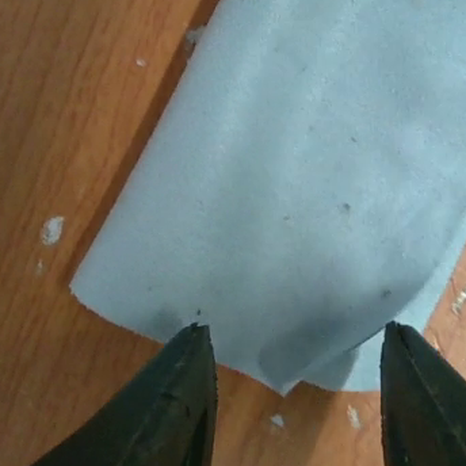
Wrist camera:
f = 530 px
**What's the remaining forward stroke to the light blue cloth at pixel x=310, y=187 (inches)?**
About 0.9 inches, forward only.

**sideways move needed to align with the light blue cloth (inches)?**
It's 0.1 inches to the right.

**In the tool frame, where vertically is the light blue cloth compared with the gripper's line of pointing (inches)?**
Looks like 0.9 inches up.

